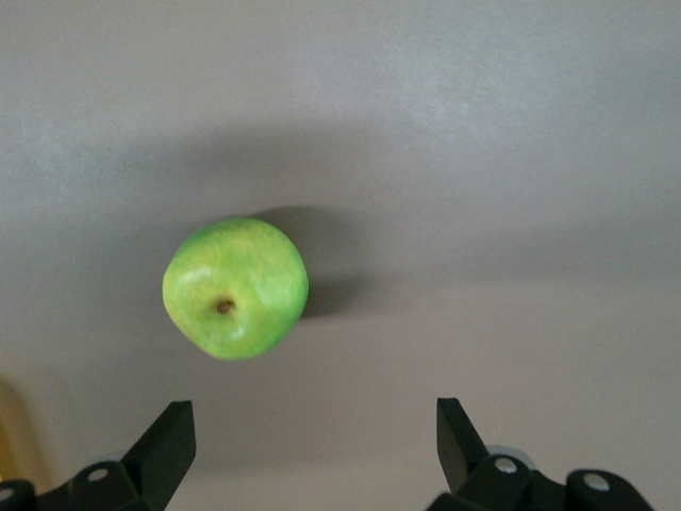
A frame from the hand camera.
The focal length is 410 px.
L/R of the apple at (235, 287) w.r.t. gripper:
left
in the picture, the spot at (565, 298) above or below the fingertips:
above
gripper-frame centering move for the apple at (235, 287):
left by 4.6 cm, then up by 3.6 cm
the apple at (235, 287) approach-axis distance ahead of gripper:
6.3 cm
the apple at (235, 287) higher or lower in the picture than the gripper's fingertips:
higher
